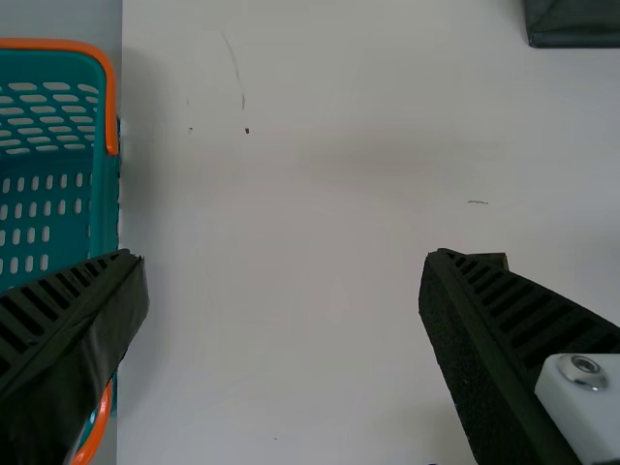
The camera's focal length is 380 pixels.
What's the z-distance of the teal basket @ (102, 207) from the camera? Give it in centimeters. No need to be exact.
Estimated at 30 centimeters.

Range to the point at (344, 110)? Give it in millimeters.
Depth: 417 millimeters.

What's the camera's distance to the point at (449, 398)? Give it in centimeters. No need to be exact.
It's 35 centimeters away.

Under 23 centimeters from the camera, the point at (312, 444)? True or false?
False

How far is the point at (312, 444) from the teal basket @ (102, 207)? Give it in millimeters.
270 millimeters or so.

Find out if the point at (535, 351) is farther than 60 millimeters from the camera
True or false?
True

